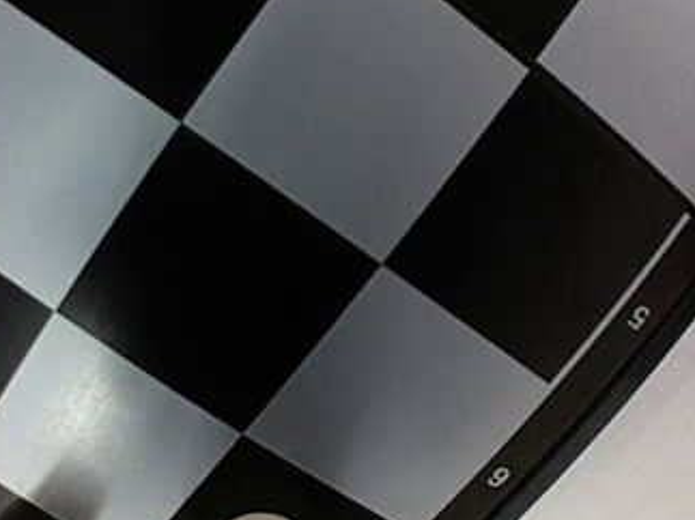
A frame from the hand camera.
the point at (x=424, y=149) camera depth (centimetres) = 9.3
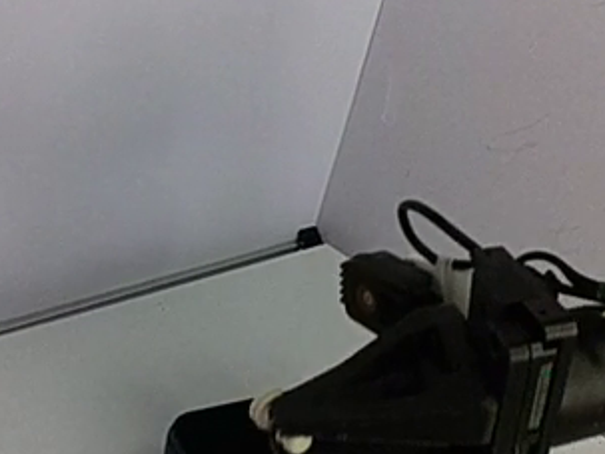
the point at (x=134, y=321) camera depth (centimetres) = 58.9
